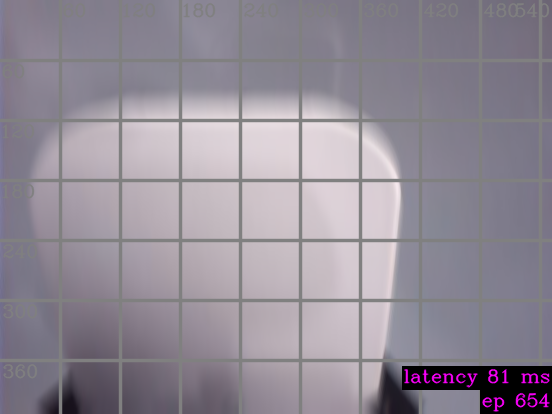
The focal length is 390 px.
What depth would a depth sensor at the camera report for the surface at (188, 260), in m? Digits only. 0.071
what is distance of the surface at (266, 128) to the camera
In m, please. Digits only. 0.066
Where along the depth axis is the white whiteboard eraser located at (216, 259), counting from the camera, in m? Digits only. 0.071
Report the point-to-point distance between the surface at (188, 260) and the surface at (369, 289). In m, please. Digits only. 0.034
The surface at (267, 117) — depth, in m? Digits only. 0.065
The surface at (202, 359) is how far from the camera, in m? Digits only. 0.076
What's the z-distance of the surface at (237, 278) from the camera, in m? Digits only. 0.072
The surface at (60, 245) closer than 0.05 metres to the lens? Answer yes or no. no
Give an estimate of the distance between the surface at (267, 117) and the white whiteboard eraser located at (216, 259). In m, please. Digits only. 0.027
